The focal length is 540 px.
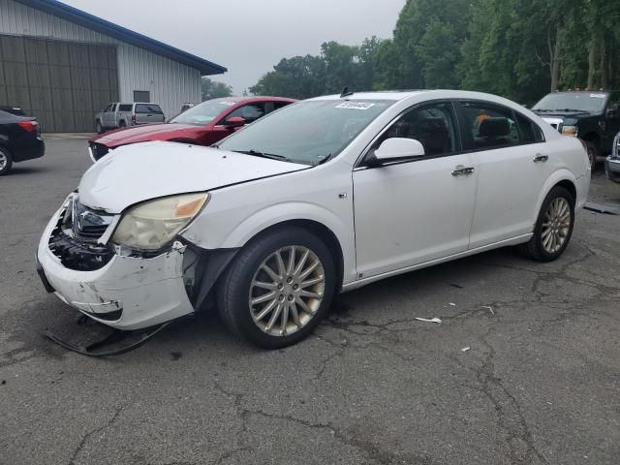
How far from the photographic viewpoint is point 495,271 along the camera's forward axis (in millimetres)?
4953

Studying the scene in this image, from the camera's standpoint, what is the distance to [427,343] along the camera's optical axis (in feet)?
11.4

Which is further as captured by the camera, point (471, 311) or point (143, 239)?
point (471, 311)

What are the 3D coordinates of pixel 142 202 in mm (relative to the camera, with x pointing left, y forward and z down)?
(930, 2986, -164)

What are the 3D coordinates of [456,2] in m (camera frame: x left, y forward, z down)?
(-17.01, 62.22, -26.67)

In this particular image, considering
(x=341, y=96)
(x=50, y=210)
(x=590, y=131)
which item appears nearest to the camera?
(x=341, y=96)

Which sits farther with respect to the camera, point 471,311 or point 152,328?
point 471,311

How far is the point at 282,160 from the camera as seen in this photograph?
3.69 m

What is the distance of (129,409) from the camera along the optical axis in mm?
2723

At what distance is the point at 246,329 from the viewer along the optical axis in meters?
3.20

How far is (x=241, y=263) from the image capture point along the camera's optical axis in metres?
3.11

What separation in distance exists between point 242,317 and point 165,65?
1217 inches

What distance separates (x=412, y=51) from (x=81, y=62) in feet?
151

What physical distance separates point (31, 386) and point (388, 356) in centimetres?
203

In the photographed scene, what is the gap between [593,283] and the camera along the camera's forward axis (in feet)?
15.4

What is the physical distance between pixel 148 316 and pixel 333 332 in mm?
1253

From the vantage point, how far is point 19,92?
2783 cm

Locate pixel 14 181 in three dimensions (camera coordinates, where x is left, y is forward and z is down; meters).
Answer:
(5.64, 10.23, -0.97)

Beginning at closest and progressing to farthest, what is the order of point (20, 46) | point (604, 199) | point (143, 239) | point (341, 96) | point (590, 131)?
point (143, 239), point (341, 96), point (604, 199), point (590, 131), point (20, 46)

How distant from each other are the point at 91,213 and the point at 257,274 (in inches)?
41.4

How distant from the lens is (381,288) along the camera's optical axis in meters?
4.49

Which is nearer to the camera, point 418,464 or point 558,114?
point 418,464

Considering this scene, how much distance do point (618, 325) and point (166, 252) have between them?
124 inches
